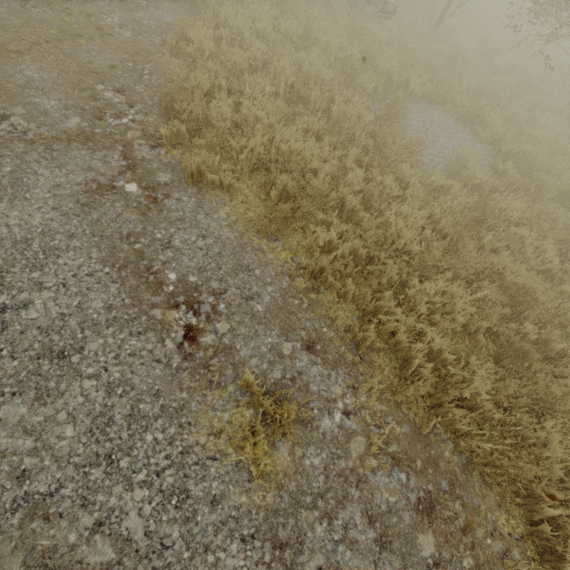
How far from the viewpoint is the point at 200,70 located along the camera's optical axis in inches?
195

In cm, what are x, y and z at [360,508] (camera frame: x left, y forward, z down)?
(-68, 256, 201)

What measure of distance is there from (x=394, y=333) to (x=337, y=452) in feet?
5.24

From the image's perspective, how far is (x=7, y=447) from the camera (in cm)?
214

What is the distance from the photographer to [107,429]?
7.73 ft

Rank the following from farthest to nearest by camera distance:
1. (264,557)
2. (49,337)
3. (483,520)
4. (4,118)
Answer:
(4,118)
(483,520)
(49,337)
(264,557)

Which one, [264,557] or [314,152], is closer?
[264,557]

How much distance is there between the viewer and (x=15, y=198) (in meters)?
3.17

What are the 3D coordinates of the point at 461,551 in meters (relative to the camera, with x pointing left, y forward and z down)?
(-1.62, 2.61, 2.44)

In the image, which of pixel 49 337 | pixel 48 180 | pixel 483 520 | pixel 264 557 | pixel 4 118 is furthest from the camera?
pixel 4 118

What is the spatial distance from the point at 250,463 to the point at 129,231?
2795mm

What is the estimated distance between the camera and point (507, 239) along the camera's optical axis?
5000 millimetres

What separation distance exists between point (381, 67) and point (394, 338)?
705 centimetres

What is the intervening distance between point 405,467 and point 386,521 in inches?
20.0

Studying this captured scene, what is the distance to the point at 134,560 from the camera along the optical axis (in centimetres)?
203

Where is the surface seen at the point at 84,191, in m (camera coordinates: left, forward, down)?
(2.43, 3.45, -1.13)

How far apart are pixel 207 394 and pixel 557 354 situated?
15.6ft

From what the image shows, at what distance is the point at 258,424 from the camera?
2.51 metres

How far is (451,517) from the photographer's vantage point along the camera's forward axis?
273 cm

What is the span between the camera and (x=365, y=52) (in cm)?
705

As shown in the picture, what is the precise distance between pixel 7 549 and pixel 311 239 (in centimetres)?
384

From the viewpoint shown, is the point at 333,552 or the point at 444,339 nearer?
the point at 333,552

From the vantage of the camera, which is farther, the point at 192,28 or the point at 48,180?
the point at 192,28
